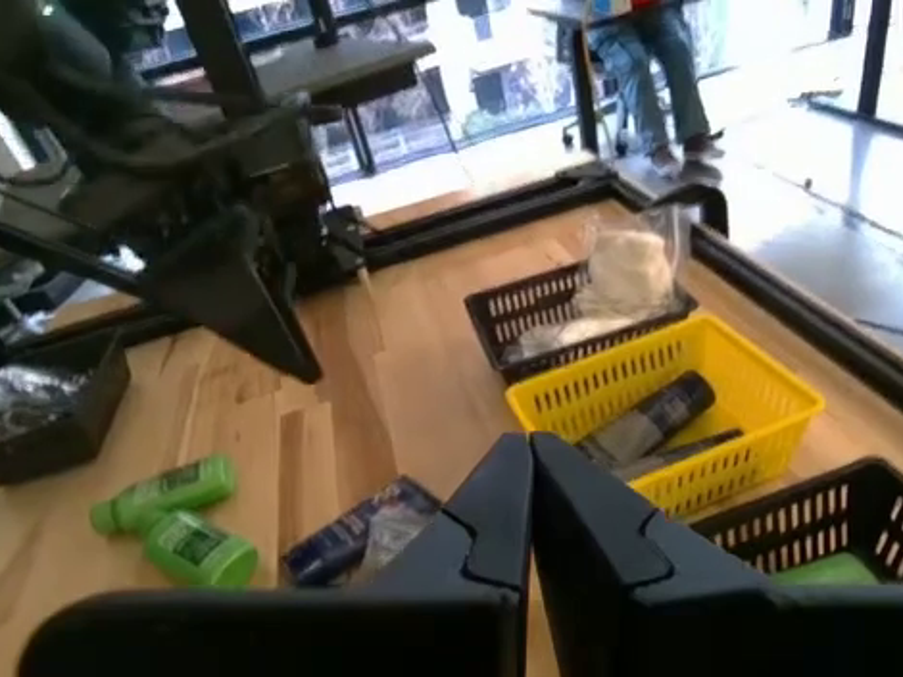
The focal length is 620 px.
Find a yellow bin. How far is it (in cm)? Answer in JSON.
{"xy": [565, 402], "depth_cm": 41.5}
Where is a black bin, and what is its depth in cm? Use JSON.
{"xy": [855, 510], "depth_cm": 30.7}
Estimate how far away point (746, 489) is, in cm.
36.5
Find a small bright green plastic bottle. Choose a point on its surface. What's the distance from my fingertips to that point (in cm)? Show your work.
Where the fingertips would meet: at (537, 451), depth ≈ 10.9 cm
Small bright green plastic bottle: at (198, 483), depth ≈ 44.5 cm
Forward = object depth - fingertip depth = 44.5 - 10.9 = 33.6 cm
Right of the fingertips ≈ -21.1 cm
Down from the fingertips ≈ 8.1 cm
Total distance = √(forward² + right² + down²) = √(33.6² + (-21.1)² + 8.1²) = 40.5 cm
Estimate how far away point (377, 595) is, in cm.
3.5
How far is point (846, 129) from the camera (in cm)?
286.6
